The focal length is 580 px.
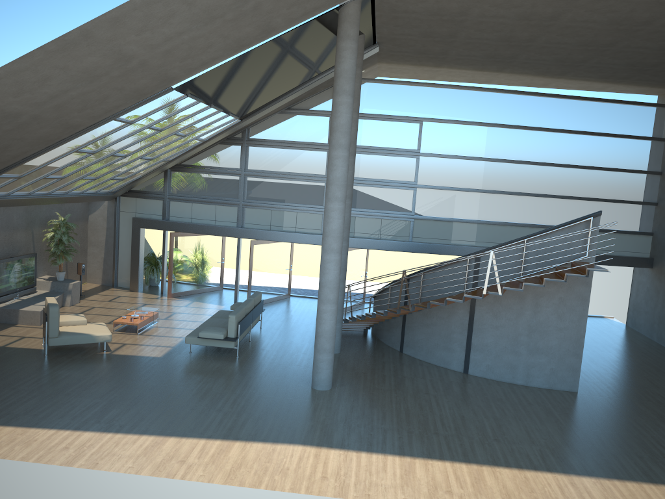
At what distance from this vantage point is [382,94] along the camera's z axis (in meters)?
16.1

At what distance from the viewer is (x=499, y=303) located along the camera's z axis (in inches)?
462

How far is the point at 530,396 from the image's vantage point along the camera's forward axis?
11118 millimetres

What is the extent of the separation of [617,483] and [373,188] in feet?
33.5

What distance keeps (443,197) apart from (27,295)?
1136 centimetres

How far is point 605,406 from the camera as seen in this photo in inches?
427

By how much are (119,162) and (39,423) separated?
7170mm

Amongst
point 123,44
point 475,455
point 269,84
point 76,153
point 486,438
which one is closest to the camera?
point 123,44

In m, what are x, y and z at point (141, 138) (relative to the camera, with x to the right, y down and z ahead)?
(-4.16, -2.42, 12.51)

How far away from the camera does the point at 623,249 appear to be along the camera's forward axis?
17.0 metres

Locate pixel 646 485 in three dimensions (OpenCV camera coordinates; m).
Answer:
(4.32, 3.25, 7.92)

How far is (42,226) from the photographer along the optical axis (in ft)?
51.7

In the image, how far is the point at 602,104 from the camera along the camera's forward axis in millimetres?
16474

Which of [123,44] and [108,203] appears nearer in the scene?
[123,44]

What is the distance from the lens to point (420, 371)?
1211 cm

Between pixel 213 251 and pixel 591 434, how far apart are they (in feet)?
40.7

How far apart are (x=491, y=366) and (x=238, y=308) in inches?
216

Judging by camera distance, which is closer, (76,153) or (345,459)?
(345,459)

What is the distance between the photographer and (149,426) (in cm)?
858

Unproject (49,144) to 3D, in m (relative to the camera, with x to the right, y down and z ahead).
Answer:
(-5.09, -1.89, 10.37)

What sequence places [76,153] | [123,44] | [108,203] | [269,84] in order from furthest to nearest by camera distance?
[108,203] > [269,84] > [76,153] > [123,44]

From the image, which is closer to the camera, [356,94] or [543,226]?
[356,94]

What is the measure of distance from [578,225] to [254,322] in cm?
755
